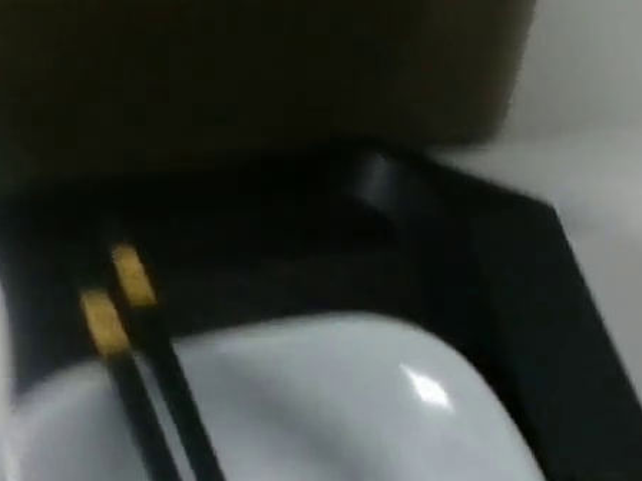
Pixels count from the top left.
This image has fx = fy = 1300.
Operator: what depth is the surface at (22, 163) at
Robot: Approximately 43.6 cm.
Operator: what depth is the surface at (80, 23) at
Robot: Approximately 38.2 cm.
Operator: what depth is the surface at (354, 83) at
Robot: Approximately 40.7 cm.
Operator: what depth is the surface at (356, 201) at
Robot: Approximately 40.4 cm.
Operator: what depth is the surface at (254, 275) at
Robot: Approximately 38.2 cm.
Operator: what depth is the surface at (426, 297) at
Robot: Approximately 36.6 cm.
